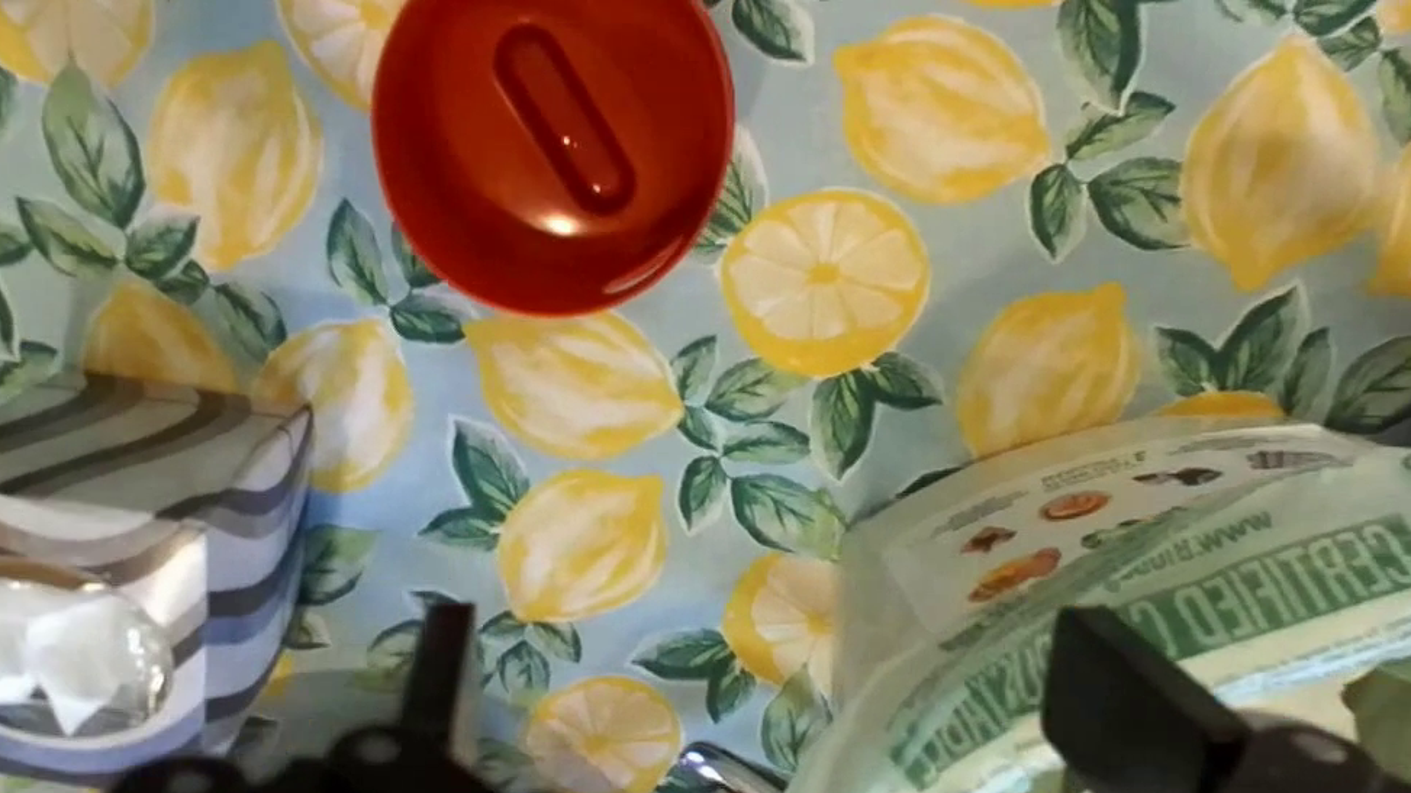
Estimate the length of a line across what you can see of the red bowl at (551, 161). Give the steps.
Physical size ≈ 12.7 cm
Edges: (376, 158), (730, 158)
Size in pixels = 730 − 376 = 354 px
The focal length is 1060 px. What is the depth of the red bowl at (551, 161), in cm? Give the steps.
Depth = focal length × physical size ÷ size in pixels = 1060 × 12.7 ÷ 354 = 38.0 cm
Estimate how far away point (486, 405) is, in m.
0.451
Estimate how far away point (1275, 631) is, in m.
0.245
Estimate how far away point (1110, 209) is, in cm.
40.7
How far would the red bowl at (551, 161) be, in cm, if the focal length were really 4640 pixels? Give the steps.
Depth = focal length × physical size ÷ size in pixels = 4640 × 12.7 ÷ 354 = 166.5 cm
